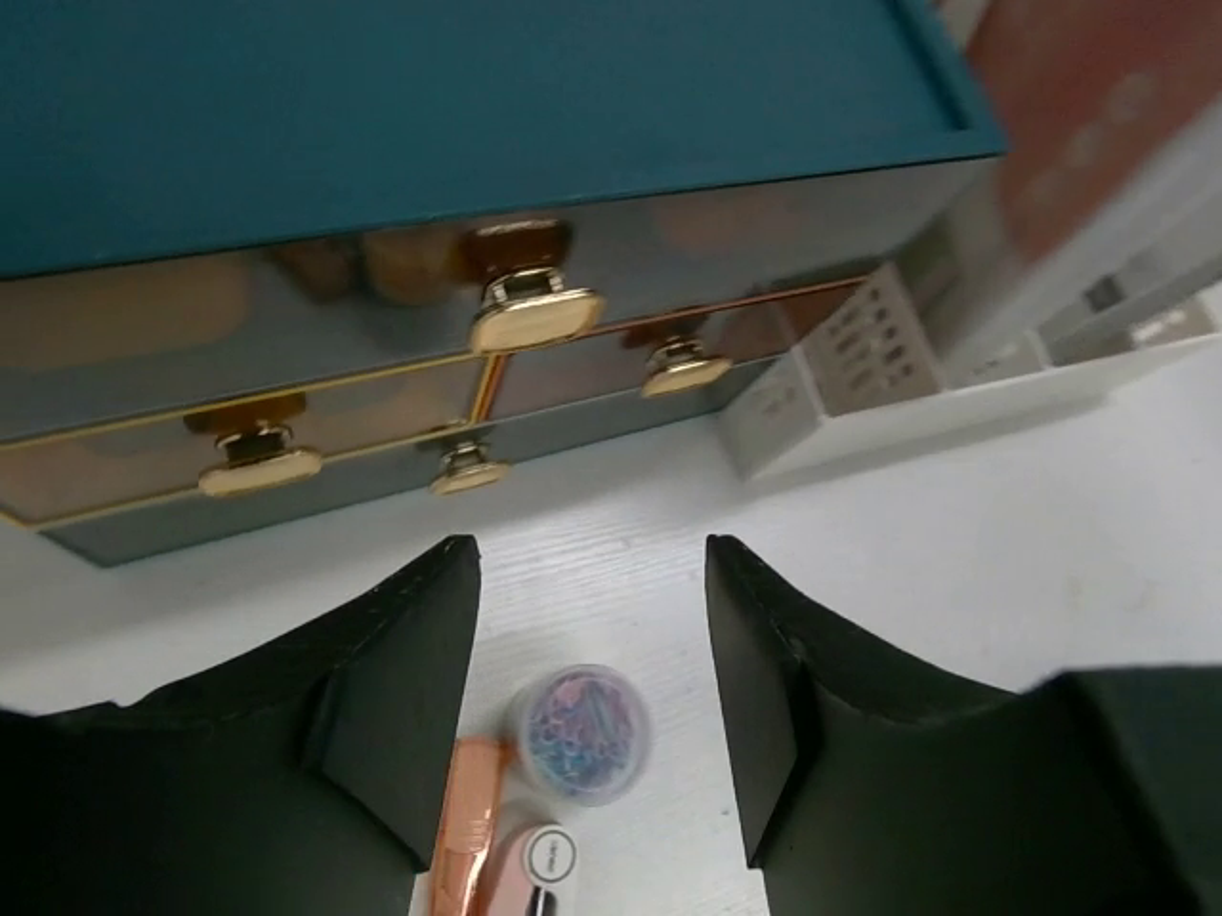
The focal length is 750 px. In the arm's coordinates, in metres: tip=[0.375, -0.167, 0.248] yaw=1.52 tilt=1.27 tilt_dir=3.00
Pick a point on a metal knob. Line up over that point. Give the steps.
Metal knob: at (680, 367)
Where the gripper would land: (465, 673)
Error right in the image: about 0.066 m
Error up in the image: about 0.109 m
Image right, in the arm's axes = (cos(yaw), sin(yaw)) = (cos(1.52), sin(1.52)) = (0.051, 0.999)
Image up, in the arm's axes = (-sin(yaw), cos(yaw)) = (-0.999, 0.051)
Move = error right * image right + error up * image up = 0.066 * (0.051, 0.999) + 0.109 * (-0.999, 0.051) = (-0.106, 0.071) m
Goal = tip + move = (0.375, -0.167) + (-0.106, 0.071) = (0.269, -0.096) m
Length of the move = sqrt((-0.106)^2 + 0.071^2) = 0.128 m
Lined up before the move (within 0.02 m)? 0.128 >= 0.02, so no
